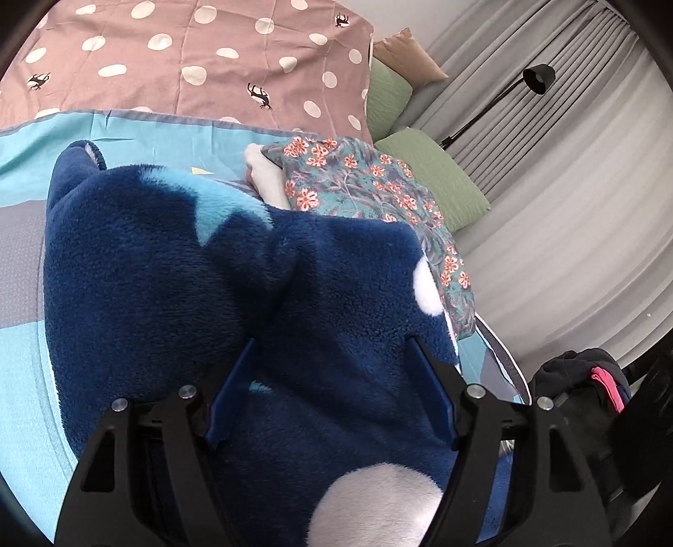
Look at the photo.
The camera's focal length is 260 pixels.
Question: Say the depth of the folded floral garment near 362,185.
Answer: ~240 mm

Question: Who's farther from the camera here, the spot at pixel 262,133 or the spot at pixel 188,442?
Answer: The spot at pixel 262,133

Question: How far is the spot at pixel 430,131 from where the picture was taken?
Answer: ~1113 mm

